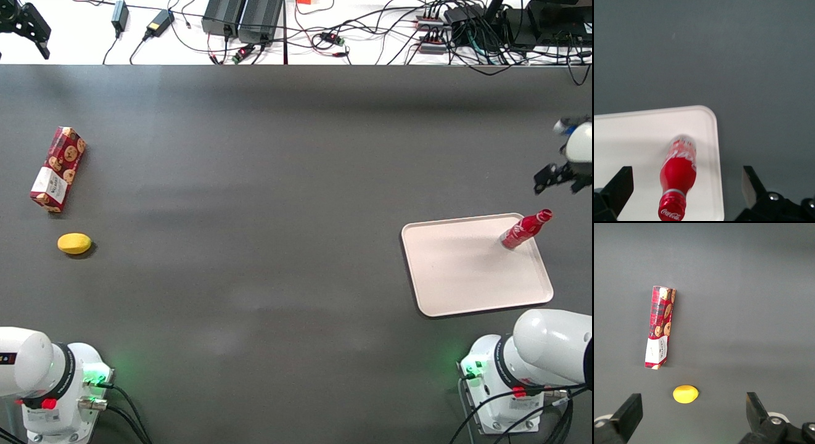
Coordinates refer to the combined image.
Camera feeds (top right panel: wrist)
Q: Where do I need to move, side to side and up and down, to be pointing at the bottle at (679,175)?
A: Left: 1.4 cm / down: 5.0 cm
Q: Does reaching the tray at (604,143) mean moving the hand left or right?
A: Left
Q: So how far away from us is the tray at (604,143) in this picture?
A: Around 36.0 cm
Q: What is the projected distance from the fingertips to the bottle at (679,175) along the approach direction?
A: Around 8.2 cm
